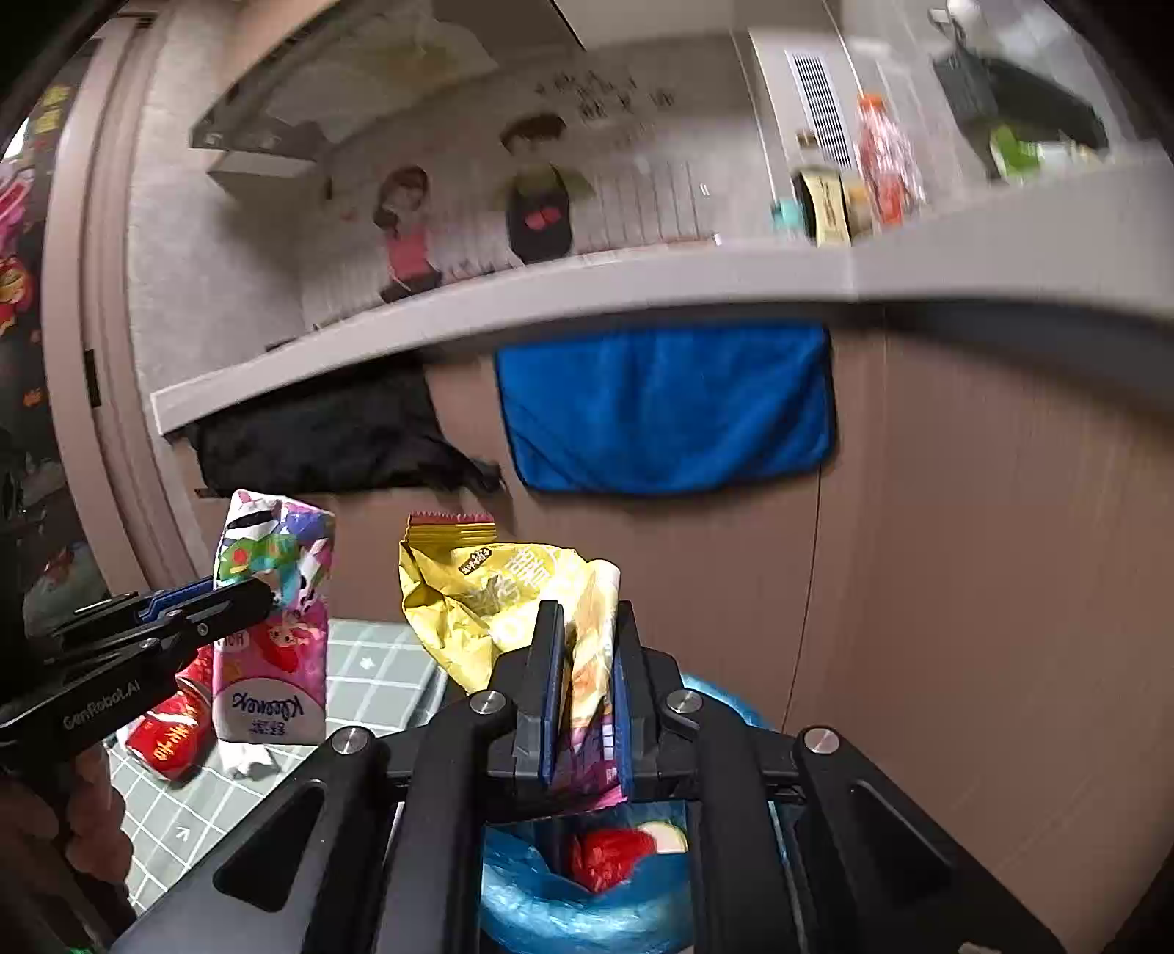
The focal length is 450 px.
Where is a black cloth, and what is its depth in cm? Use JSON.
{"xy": [352, 428], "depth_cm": 55.3}
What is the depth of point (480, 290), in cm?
42.2
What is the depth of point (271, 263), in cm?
98.3
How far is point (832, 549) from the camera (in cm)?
45.4
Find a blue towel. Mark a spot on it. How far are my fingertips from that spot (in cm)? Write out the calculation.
Where the fingertips would meet: pixel (587, 622), depth ~ 12.9 cm
Blue towel: pixel (687, 409), depth ~ 43.2 cm
Ahead = object depth - fingertip depth = 43.2 - 12.9 = 30.3 cm
Right of the fingertips ~ 10.0 cm
Down from the fingertips ~ -12.4 cm
Total distance = sqrt(ahead**2 + right**2 + down**2) = sqrt(30.3**2 + 10.0**2 + (-12.4)**2) = 34.2 cm
